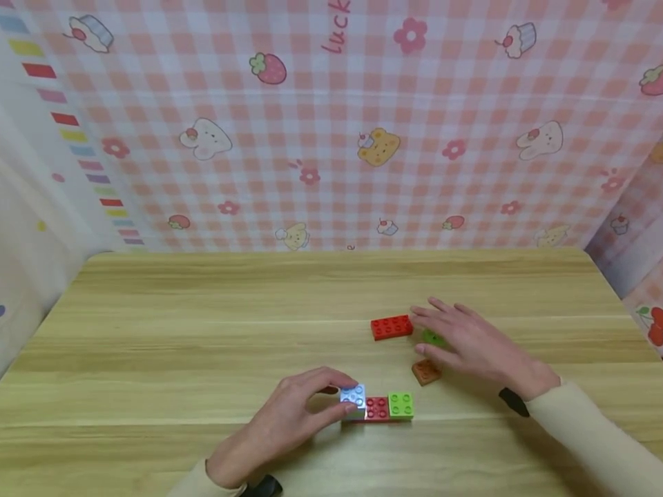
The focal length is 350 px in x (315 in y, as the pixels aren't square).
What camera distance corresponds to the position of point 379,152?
0.54 m

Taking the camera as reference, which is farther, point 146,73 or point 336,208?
point 336,208

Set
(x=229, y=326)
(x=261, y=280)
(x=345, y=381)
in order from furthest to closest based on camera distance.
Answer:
(x=261, y=280), (x=229, y=326), (x=345, y=381)

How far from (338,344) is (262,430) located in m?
0.20

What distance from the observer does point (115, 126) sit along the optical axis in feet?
1.67

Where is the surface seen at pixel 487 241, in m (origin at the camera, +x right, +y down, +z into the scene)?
(0.313, -0.015, 0.675)

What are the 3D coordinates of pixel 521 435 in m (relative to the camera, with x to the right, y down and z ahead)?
(0.252, 0.276, 0.441)

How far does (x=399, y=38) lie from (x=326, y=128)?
161mm

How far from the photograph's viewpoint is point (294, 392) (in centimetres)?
39.3

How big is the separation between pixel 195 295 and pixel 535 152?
631 mm

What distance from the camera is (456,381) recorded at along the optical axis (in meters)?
0.49

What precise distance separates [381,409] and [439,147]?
431 millimetres

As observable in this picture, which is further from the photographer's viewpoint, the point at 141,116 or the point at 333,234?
the point at 333,234

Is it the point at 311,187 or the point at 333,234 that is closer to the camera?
the point at 311,187

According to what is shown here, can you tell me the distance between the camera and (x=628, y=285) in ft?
2.03

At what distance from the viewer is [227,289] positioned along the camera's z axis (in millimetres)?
637

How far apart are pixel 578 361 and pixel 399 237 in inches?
14.43

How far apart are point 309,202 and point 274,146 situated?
124 millimetres

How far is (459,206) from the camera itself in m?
0.61

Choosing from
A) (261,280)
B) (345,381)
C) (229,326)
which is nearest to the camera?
(345,381)

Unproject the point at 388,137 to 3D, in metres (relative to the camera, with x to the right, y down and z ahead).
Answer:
(0.087, -0.188, 0.521)

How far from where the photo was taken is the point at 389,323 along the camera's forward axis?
1.836 ft

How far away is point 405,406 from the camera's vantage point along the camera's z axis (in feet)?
1.47
